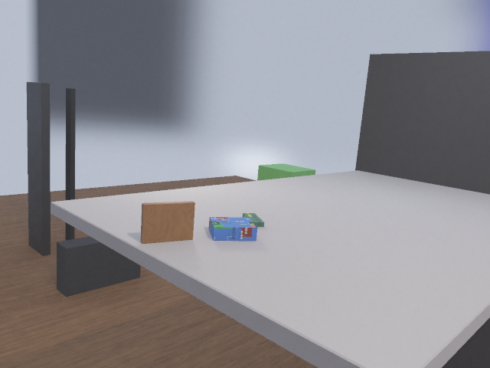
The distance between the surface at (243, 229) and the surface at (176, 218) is 127 mm.
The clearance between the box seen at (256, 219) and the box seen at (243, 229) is 26 mm.
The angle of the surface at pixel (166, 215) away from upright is 0°.
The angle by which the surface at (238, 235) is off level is 90°.
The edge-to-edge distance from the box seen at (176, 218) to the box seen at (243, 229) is 37 mm.
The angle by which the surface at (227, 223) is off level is 1°.
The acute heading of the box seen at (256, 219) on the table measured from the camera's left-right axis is 75°.
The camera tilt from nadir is 80°.
